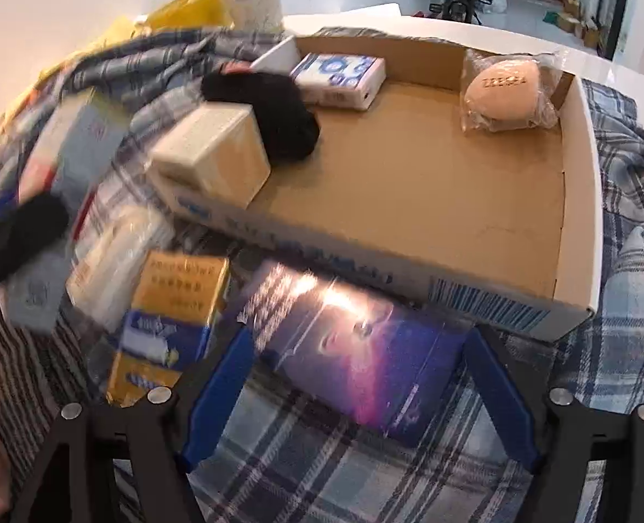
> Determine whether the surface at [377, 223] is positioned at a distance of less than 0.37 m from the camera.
Yes.
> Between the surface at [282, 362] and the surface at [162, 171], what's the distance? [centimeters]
Measured point to point, the surface at [282, 362] and the surface at [162, 171] are 12.4 cm apart.
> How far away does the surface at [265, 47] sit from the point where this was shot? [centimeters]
In camera coordinates, the surface at [265, 47] has a depth of 29.9 cm.
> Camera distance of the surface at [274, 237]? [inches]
The surface at [274, 237] appears at a camera distance of 6.5 in.
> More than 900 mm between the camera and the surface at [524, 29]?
Yes.
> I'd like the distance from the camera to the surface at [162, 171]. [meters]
From the viewpoint of this photo, the surface at [162, 171] is 0.171 m away.
